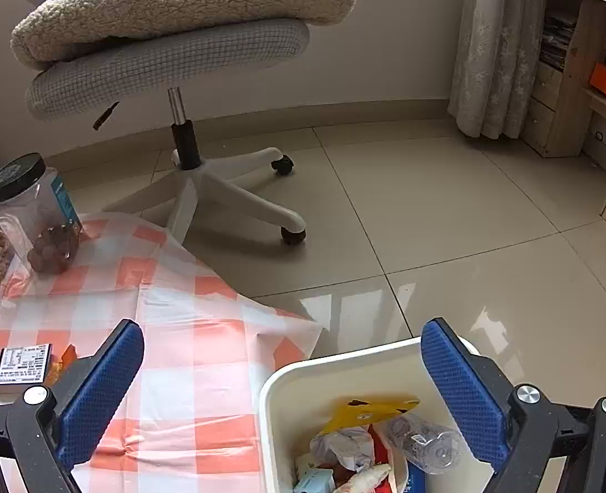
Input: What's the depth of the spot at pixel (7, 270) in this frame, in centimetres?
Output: 41.2 centimetres
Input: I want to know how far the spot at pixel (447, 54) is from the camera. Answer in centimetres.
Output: 115.5 centimetres
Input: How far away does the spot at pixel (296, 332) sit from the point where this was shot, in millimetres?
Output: 417 millimetres
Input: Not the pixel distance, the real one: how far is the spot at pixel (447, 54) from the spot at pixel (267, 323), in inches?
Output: 52.1 inches
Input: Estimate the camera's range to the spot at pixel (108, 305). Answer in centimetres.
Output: 36.9 centimetres
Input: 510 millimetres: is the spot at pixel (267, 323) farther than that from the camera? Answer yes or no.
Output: no
